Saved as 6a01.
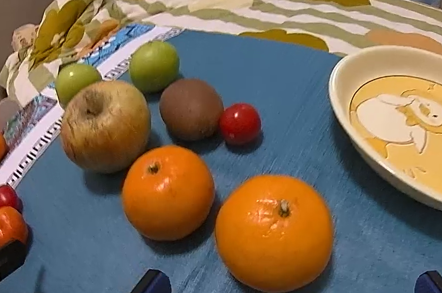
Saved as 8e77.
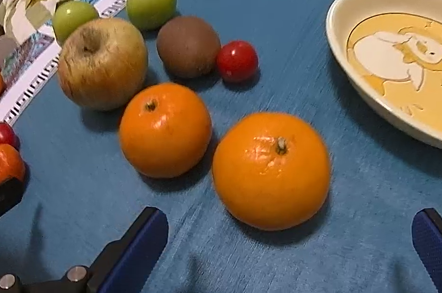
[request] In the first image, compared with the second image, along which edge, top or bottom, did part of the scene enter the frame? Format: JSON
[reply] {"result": "top"}
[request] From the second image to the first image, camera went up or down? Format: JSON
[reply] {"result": "up"}
